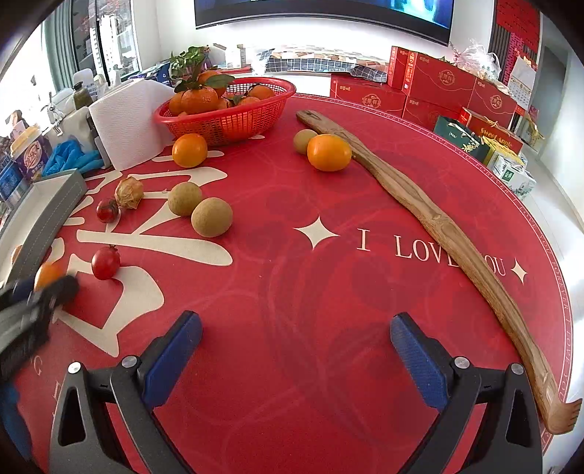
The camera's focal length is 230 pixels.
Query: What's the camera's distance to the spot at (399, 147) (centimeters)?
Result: ~23.4 cm
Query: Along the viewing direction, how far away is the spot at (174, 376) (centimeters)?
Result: ~7.1 cm
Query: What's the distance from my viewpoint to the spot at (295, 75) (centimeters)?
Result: ~116.8 cm
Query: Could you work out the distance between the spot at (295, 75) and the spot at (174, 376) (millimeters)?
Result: ~1538 mm
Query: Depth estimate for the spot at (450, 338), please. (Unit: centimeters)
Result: ~10.0 cm
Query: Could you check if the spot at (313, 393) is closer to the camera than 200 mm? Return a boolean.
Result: true
